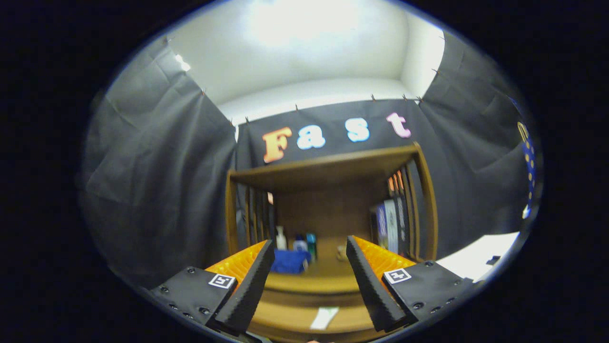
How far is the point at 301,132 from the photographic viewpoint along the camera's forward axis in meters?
1.206

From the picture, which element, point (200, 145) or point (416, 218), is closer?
point (416, 218)

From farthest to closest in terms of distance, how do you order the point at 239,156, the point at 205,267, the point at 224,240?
the point at 239,156
the point at 224,240
the point at 205,267

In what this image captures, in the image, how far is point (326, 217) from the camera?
781mm

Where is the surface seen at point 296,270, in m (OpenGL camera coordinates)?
(-0.054, -0.488, -0.539)

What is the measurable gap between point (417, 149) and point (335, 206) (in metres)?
0.525

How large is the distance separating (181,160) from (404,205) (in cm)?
128.1

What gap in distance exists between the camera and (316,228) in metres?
0.769

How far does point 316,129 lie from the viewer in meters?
1.179

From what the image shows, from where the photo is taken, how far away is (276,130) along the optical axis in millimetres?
1278

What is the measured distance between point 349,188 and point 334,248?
38.2 cm

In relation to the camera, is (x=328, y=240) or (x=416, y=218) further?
(x=328, y=240)

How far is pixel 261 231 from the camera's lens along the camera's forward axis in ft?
2.198

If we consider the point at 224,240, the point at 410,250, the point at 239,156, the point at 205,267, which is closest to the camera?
the point at 410,250

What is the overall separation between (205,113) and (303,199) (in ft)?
3.815

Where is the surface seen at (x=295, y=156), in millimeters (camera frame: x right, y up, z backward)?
(-99, 147, -1141)

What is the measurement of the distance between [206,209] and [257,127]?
0.960m

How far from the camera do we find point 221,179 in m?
1.098

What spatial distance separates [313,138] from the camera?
3.797ft

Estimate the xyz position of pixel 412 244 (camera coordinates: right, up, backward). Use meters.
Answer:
(0.407, -0.321, -0.429)

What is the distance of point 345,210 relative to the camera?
0.775 m

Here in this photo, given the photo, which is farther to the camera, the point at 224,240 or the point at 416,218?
the point at 224,240

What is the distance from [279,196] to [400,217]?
2.123ft
